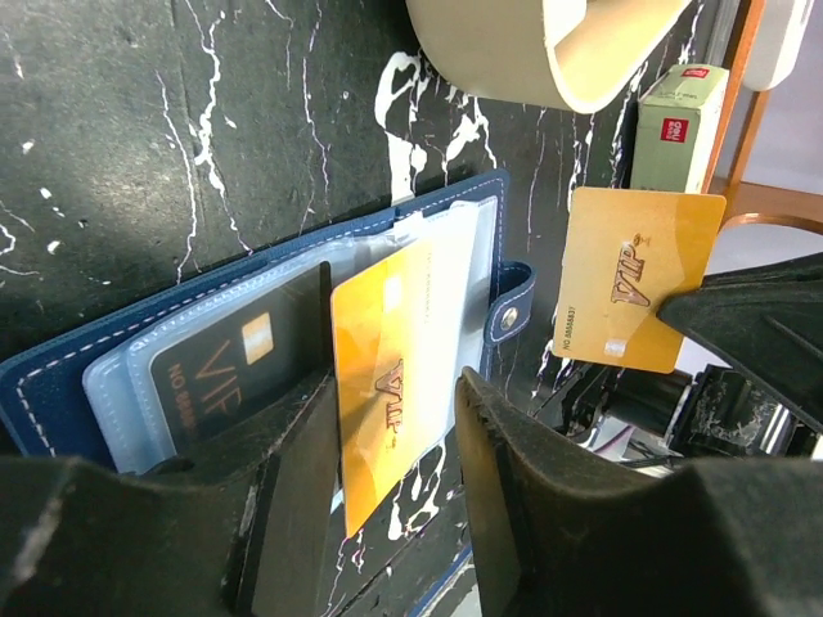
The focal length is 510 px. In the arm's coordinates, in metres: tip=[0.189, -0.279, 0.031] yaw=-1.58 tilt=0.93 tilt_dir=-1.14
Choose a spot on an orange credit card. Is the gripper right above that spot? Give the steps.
Orange credit card: pixel (386, 373)
Spot straight below the gripper: (386, 371)
Offset right in the picture: about 0.000 m
Offset up in the picture: about 0.000 m
Picture right, in the arm's axes = (cos(yaw), sin(yaw)) = (cos(-1.58), sin(-1.58)) = (-0.009, -1.000)
Picture up, in the arm's axes = (-sin(yaw), cos(yaw)) = (1.000, -0.009)
Move = offset right * picture right + offset up * picture up = 0.000 * (-0.009, -1.000) + 0.000 * (1.000, -0.009) = (0.000, 0.000) m
New position = tip + move = (0.189, -0.279) + (0.000, 0.000) = (0.189, -0.279) m
Distance to move = sqrt(0.000^2 + 0.000^2) = 0.000 m
Lined up (within 0.02 m)? 0.000 < 0.02, so yes
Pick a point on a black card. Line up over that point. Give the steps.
Black card: pixel (219, 373)
Spot straight below the gripper: (386, 371)
Offset right in the picture: about -0.047 m
Offset up in the picture: about 0.025 m
Picture right, in the arm's axes = (cos(yaw), sin(yaw)) = (cos(-1.58), sin(-1.58)) = (-0.009, -1.000)
Picture up, in the arm's axes = (-sin(yaw), cos(yaw)) = (1.000, -0.009)
Move = offset right * picture right + offset up * picture up = -0.047 * (-0.009, -1.000) + 0.025 * (1.000, -0.009) = (0.025, 0.047) m
New position = tip + move = (0.189, -0.279) + (0.025, 0.047) = (0.214, -0.232) m
Distance to move = sqrt(0.025^2 + 0.047^2) = 0.053 m
Lined up to begin with (within 0.02 m)? 0.053 >= 0.02, so no
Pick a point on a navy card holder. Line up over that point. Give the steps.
Navy card holder: pixel (450, 206)
Spot straight below the gripper: (386, 371)
Offset right in the picture: about 0.043 m
Offset up in the picture: about 0.038 m
Picture right, in the arm's axes = (cos(yaw), sin(yaw)) = (cos(-1.58), sin(-1.58)) = (-0.009, -1.000)
Picture up, in the arm's axes = (-sin(yaw), cos(yaw)) = (1.000, -0.009)
Move = offset right * picture right + offset up * picture up = 0.043 * (-0.009, -1.000) + 0.038 * (1.000, -0.009) = (0.038, -0.043) m
New position = tip + move = (0.189, -0.279) + (0.038, -0.043) = (0.227, -0.322) m
Distance to move = sqrt(0.038^2 + (-0.043)^2) = 0.057 m
Lined up to begin with (within 0.02 m)? 0.057 >= 0.02, so no
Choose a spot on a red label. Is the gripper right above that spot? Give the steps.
Red label: pixel (678, 122)
Spot straight below the gripper: (386, 371)
Offset right in the picture: about 0.227 m
Offset up in the picture: about 0.044 m
Picture right, in the arm's axes = (cos(yaw), sin(yaw)) = (cos(-1.58), sin(-1.58)) = (-0.009, -1.000)
Picture up, in the arm's axes = (-sin(yaw), cos(yaw)) = (1.000, -0.009)
Move = offset right * picture right + offset up * picture up = 0.227 * (-0.009, -1.000) + 0.044 * (1.000, -0.009) = (0.042, -0.227) m
New position = tip + move = (0.189, -0.279) + (0.042, -0.227) = (0.231, -0.506) m
Distance to move = sqrt(0.042^2 + (-0.227)^2) = 0.231 m
Lined up (within 0.02 m)? 0.231 >= 0.02, so no
